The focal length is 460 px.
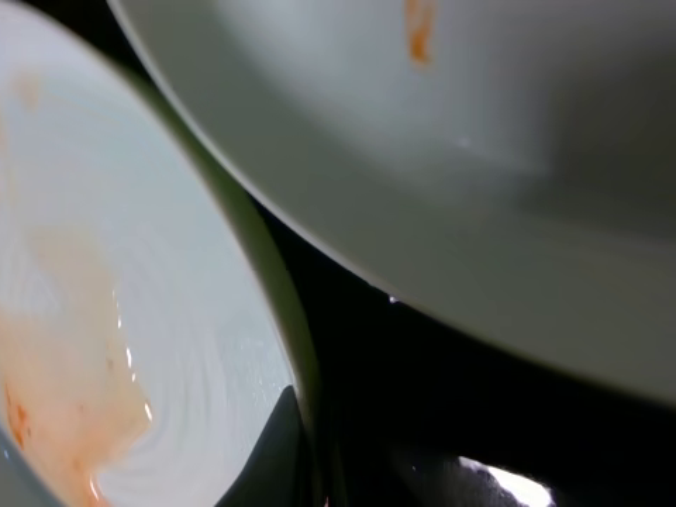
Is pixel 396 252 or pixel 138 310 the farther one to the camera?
pixel 138 310

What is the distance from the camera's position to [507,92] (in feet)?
0.213

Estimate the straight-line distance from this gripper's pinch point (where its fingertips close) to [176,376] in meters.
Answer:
0.045

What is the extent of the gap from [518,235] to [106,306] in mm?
111

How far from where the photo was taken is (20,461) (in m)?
0.172

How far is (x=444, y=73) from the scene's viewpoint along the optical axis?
6.7 cm

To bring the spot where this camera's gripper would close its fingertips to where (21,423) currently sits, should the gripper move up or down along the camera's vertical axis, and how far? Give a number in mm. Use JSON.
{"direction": "down", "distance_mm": 32}

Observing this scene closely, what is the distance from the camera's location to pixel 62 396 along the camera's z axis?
15.0 cm

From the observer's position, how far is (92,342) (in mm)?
135

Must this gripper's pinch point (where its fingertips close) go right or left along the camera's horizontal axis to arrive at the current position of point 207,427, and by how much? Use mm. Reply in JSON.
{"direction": "left", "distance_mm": 28}

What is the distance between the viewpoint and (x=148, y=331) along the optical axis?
0.122 meters

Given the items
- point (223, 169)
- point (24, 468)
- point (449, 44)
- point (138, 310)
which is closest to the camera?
point (449, 44)

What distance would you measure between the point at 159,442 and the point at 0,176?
96mm

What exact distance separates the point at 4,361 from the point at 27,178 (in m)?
0.079

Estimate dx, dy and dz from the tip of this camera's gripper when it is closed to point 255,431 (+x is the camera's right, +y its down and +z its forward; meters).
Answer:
(-0.013, 0.010, 0.017)

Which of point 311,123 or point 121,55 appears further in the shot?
point 121,55

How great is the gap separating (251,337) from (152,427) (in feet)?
0.182

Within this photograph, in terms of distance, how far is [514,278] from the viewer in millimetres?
74

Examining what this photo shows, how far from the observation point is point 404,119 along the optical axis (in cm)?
7.3

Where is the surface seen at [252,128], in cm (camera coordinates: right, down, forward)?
(-1.6, -2.3, 8.3)

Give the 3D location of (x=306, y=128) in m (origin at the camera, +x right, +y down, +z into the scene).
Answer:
(-0.006, -0.022, 0.081)

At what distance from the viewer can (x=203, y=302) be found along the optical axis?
110 mm

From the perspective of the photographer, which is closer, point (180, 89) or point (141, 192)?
point (180, 89)

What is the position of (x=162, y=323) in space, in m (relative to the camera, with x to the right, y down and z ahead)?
(-0.047, 0.019, 0.118)

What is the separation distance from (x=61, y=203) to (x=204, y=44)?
0.243 feet

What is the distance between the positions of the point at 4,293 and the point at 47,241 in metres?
0.038

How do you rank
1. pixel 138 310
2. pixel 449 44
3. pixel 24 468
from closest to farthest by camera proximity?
pixel 449 44 → pixel 138 310 → pixel 24 468
